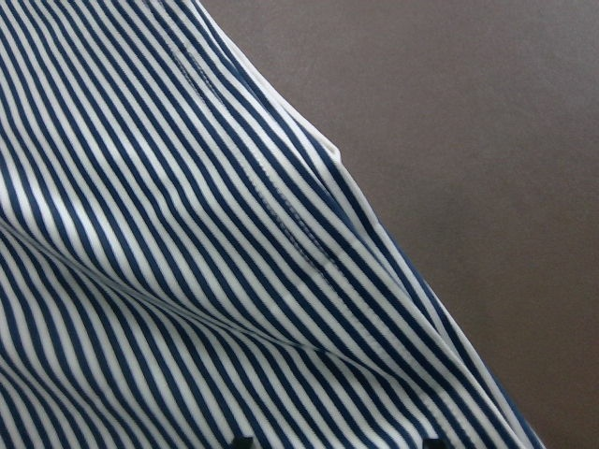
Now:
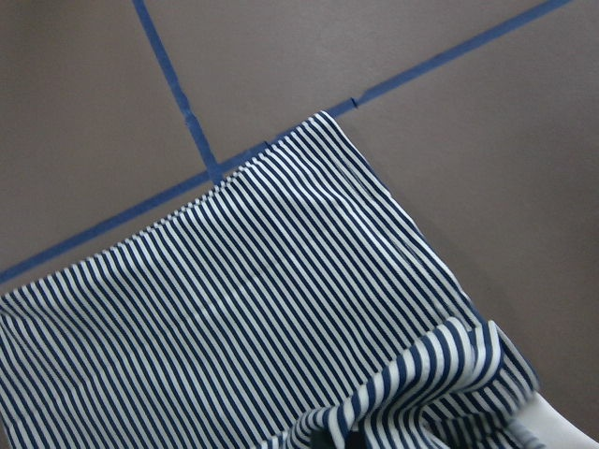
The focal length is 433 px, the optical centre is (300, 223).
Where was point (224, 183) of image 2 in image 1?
out of view
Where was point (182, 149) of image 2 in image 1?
out of view
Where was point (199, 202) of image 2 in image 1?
out of view
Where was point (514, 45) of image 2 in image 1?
out of view
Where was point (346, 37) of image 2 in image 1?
out of view
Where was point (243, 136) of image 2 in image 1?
out of view
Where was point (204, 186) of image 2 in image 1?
out of view
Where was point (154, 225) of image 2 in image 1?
out of view
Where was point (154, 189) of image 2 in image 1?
out of view
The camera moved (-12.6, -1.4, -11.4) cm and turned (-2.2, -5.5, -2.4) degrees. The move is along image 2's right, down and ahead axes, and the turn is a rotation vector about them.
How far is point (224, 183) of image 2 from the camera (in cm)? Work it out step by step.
Match in image 1: out of view, so can't triangulate
Estimated depth ~ 33.9 cm
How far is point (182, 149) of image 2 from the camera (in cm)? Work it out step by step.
Match in image 1: out of view, so can't triangulate
Estimated depth ~ 35.8 cm
